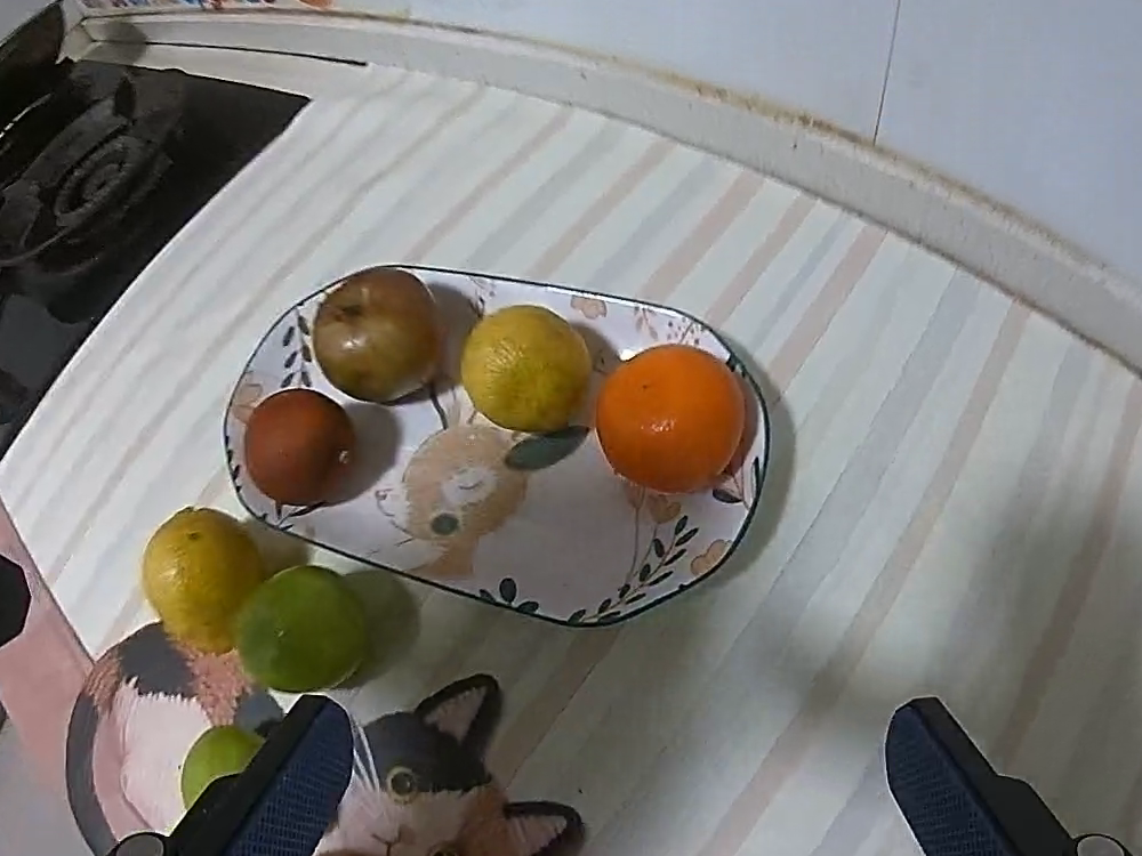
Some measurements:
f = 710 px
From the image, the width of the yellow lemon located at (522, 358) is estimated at six centimetres.
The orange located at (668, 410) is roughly six centimetres across.
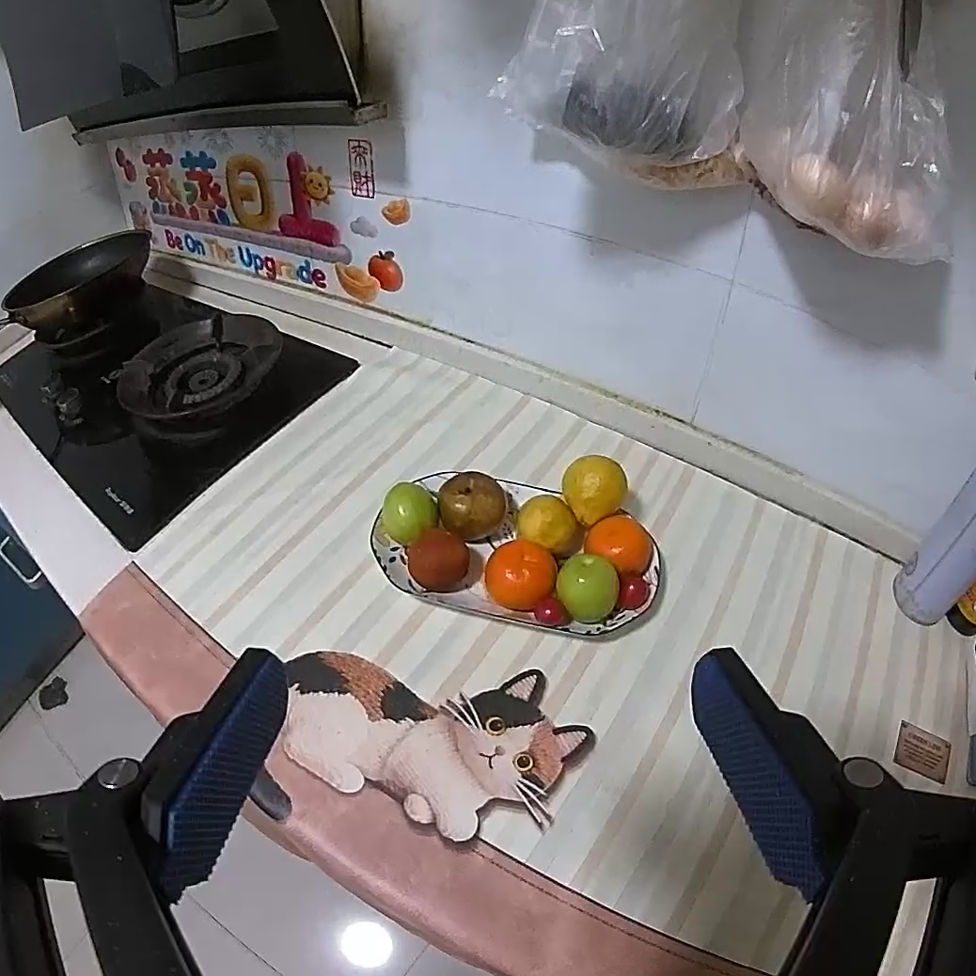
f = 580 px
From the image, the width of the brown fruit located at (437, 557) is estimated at five centimetres.
